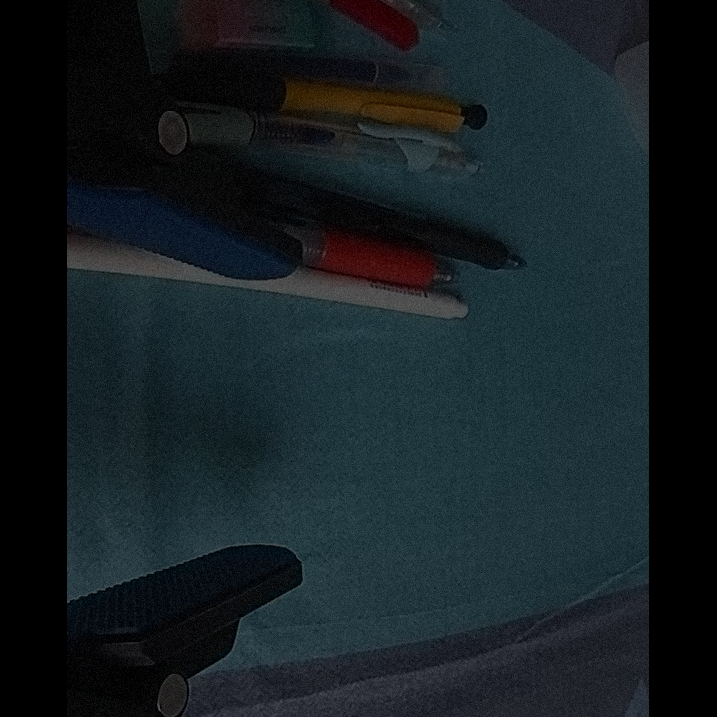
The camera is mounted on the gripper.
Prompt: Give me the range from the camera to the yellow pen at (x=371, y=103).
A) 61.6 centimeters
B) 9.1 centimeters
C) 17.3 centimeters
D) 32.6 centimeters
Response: C)

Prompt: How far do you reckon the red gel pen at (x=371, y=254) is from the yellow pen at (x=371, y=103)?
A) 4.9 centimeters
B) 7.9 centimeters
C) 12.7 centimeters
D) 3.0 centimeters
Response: A)

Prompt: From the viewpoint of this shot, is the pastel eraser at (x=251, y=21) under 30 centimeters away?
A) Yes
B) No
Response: A)

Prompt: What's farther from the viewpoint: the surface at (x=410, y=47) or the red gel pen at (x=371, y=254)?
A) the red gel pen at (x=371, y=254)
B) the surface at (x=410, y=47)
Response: B)

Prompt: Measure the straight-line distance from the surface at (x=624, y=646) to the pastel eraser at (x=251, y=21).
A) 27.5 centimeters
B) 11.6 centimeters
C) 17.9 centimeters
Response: A)

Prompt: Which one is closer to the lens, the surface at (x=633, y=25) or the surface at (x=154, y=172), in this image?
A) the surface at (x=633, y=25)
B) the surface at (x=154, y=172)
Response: B)

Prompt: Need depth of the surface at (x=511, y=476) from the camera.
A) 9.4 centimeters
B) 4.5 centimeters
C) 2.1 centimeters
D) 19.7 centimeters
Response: D)

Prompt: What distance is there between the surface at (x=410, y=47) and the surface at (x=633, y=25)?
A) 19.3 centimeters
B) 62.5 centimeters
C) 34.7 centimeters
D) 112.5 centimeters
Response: A)

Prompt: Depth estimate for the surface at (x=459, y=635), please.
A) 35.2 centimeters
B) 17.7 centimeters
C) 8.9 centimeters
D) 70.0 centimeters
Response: B)

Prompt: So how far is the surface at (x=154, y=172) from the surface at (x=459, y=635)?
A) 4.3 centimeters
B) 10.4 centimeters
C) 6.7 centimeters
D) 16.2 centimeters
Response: D)

